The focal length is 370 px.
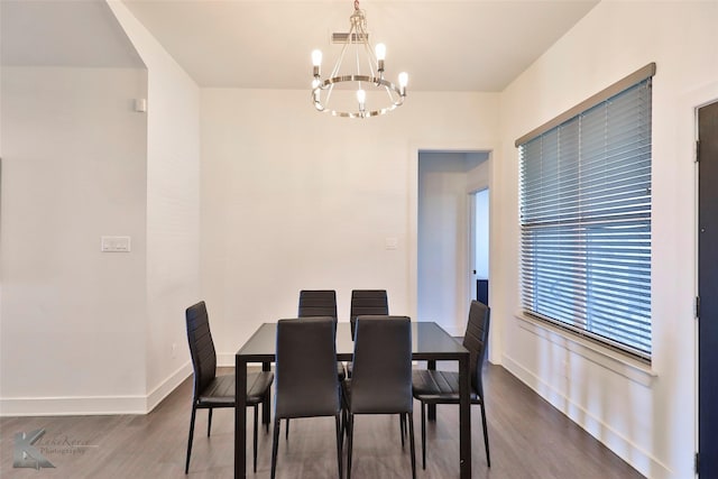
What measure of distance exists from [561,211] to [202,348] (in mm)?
2877

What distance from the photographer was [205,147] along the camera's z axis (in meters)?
4.11

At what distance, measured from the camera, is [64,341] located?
295 cm

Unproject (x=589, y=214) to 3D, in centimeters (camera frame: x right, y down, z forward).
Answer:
(166, -18, 269)

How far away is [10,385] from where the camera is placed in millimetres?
2928

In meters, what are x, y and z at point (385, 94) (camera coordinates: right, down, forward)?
(0.30, -1.62, 4.18)

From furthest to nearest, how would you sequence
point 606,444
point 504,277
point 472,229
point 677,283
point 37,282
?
point 472,229 → point 504,277 → point 37,282 → point 606,444 → point 677,283

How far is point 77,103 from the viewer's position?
296 cm

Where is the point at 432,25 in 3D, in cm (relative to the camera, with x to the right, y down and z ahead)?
(57, -166, 288)

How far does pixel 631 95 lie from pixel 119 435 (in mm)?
4073

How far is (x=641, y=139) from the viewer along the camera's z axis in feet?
7.32

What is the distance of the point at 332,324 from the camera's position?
2010mm

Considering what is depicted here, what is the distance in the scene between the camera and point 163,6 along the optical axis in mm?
2676

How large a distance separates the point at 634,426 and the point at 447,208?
11.6 ft

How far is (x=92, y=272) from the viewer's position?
296 centimetres

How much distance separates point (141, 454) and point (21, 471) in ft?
2.04

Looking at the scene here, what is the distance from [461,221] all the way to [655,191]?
3.27 meters

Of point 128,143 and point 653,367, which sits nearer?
point 653,367

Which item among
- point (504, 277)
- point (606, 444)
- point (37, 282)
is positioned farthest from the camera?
point (504, 277)

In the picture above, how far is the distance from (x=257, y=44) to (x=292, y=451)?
316 centimetres

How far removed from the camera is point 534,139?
3506 millimetres

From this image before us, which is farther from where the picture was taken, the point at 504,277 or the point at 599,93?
the point at 504,277

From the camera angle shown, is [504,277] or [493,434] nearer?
[493,434]
